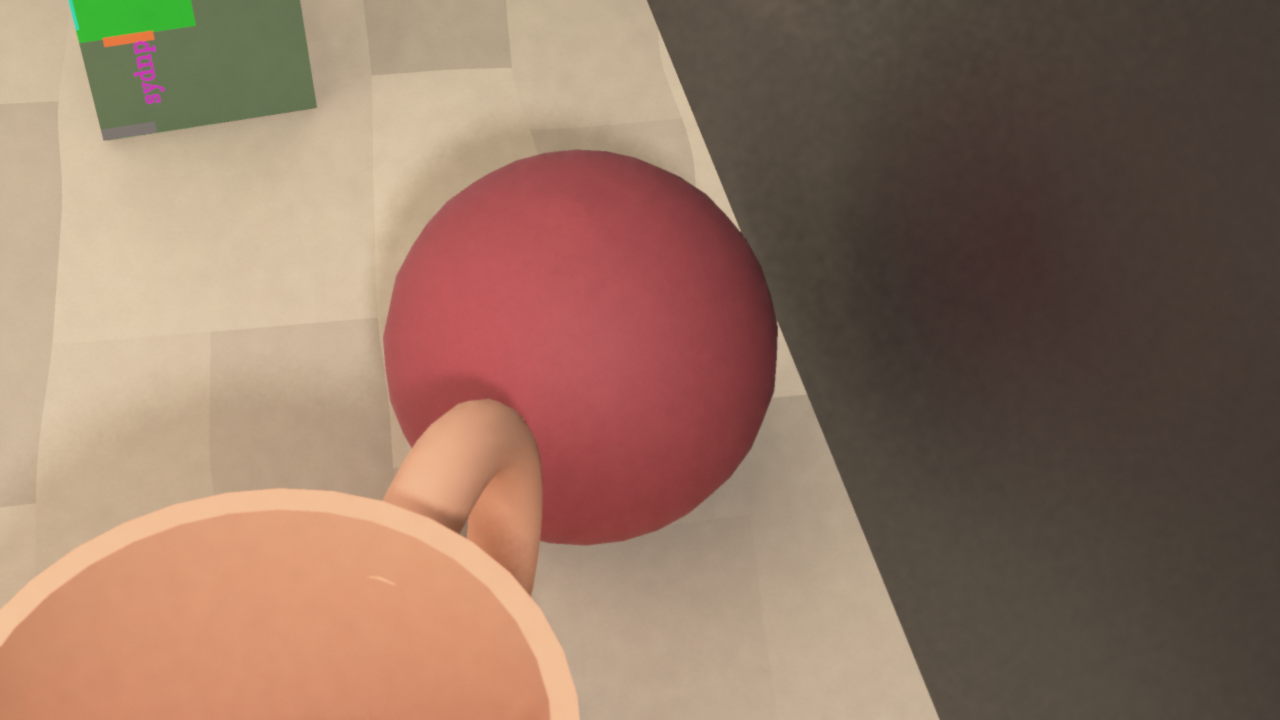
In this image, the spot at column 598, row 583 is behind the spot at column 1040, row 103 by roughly 111 mm.
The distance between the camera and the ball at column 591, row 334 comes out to 330 mm.
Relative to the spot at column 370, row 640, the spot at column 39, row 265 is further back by 114 mm.
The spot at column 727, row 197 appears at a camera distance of 417 mm.
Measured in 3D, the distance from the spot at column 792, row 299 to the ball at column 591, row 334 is 63 mm.
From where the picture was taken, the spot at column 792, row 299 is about 385 mm away.
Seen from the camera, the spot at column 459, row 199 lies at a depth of 349 mm.
